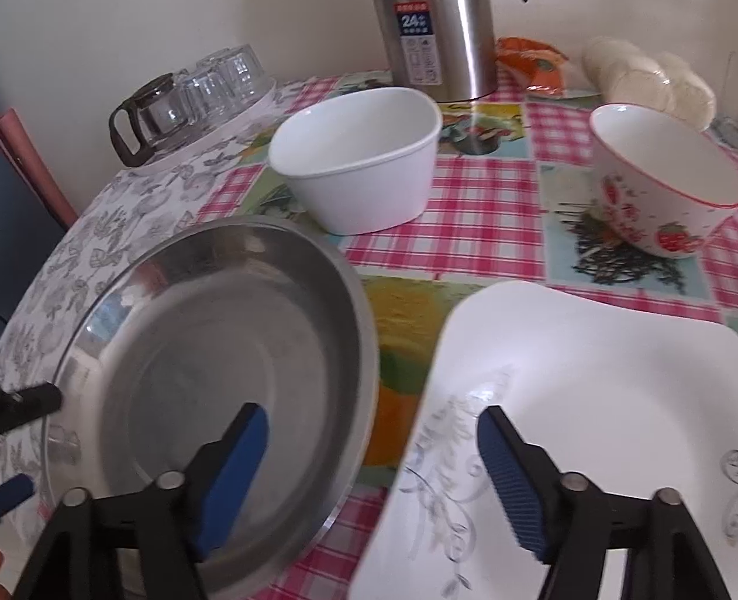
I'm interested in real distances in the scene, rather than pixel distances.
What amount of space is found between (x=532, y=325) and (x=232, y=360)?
160 millimetres

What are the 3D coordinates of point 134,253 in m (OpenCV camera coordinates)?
(-0.231, -0.048, 0.298)

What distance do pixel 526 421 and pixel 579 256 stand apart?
11.0 centimetres

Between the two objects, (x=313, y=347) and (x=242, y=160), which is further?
(x=242, y=160)

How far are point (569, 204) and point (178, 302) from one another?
0.28m

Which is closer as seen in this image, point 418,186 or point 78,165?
point 418,186

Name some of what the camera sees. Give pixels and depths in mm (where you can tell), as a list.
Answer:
- orange packet [535,64]: 290 mm
- glass pot [152,120]
- steel flask [436,0]

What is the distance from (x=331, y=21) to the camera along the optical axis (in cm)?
42.9

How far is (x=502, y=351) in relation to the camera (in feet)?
0.47

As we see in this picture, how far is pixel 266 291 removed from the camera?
0.22 m

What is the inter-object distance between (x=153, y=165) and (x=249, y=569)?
1.615 ft

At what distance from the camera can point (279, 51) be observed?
0.49 meters

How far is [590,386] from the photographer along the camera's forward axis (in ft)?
0.45

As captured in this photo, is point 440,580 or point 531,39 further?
point 531,39

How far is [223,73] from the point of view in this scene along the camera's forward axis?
1.308 feet

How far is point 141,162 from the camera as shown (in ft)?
1.41

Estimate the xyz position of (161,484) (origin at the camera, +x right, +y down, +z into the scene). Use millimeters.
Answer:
(-49, 43, 66)

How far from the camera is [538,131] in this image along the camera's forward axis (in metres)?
0.27
